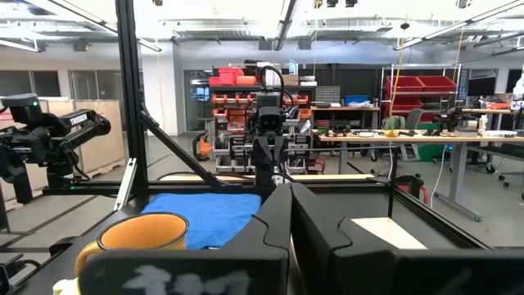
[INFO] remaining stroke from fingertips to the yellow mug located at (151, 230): 8.8 inches
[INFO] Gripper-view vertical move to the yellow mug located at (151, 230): down
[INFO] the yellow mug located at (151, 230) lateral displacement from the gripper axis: 6.9 inches left
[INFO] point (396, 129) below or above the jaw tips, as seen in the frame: above
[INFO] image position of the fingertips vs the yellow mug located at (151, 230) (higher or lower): higher
